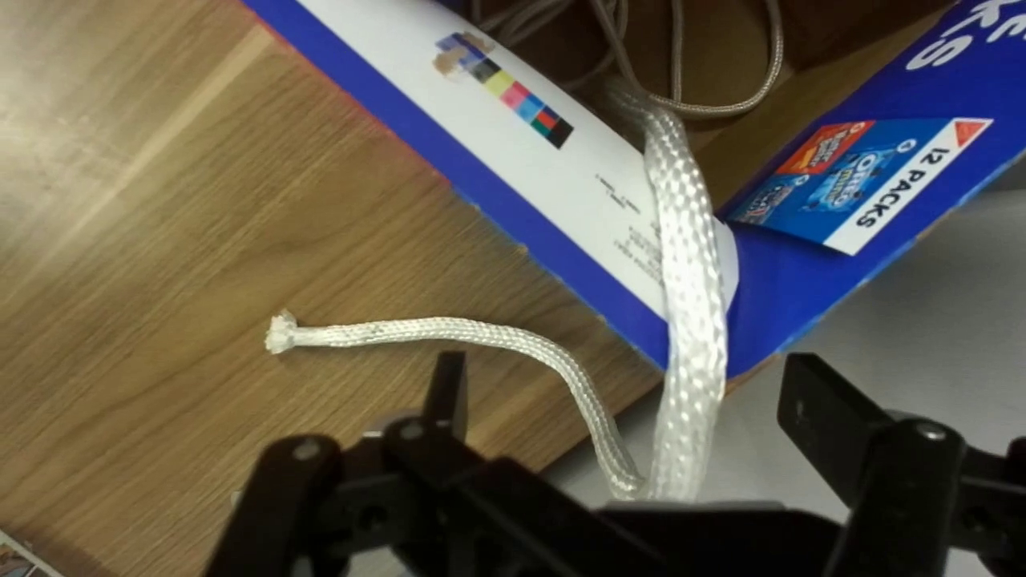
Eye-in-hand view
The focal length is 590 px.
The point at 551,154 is 211 mm above the table.
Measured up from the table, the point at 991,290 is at 71 mm.
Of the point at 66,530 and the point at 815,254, the point at 66,530 is lower.
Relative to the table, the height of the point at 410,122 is 230 mm.
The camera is 364 mm above the table.
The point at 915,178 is 218 mm above the table.
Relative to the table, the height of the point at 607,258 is 223 mm.
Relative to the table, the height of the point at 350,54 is 227 mm.
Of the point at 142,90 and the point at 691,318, the point at 691,318 is higher.
